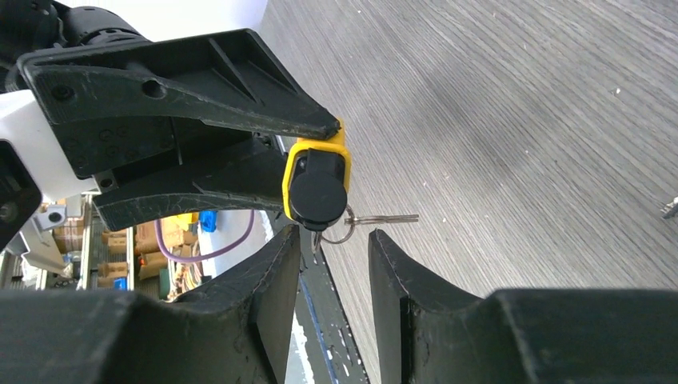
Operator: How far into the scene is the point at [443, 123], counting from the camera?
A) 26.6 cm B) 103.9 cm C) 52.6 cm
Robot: A
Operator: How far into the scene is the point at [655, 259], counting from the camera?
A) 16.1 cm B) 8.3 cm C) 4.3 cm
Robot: A
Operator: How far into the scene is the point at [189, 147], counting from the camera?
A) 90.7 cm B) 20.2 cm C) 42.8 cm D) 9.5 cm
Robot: B
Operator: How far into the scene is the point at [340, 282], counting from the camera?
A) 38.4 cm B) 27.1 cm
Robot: A
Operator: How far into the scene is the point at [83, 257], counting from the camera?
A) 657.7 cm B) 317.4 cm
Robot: B
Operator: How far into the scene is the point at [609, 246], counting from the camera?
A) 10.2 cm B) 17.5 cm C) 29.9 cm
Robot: B
